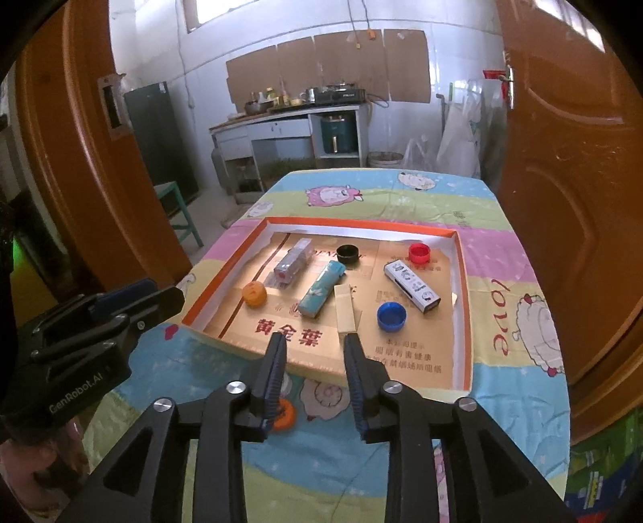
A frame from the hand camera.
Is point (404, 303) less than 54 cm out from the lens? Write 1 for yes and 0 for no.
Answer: 1
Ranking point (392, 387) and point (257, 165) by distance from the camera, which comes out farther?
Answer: Looks like point (257, 165).
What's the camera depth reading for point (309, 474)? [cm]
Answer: 15.4 cm from the camera.
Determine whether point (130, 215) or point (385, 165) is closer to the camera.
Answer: That's point (130, 215).
